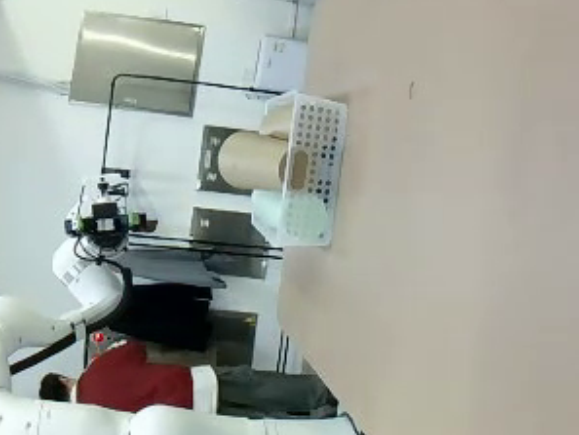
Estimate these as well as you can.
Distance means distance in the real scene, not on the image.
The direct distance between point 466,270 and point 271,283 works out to 387 centimeters.
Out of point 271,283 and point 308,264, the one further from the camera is point 271,283.
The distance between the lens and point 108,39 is 413 centimeters.
